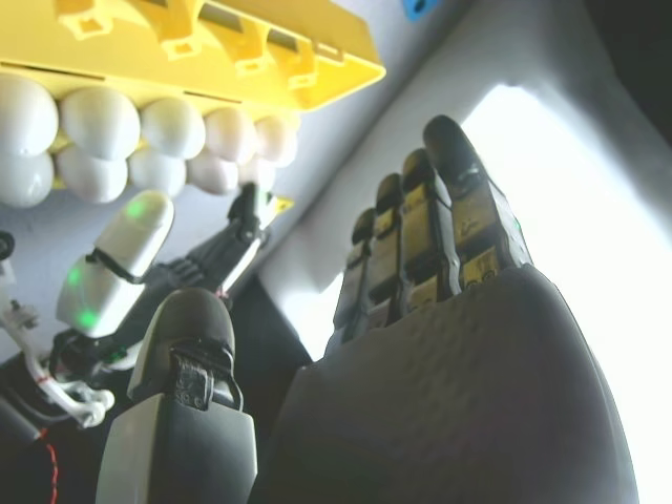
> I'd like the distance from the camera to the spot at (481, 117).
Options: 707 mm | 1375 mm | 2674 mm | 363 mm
363 mm
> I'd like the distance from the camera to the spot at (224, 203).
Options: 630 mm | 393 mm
393 mm
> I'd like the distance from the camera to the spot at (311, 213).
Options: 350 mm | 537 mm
537 mm
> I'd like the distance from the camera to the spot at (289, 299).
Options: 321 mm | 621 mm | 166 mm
621 mm
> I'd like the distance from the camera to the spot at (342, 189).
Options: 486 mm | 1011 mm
486 mm
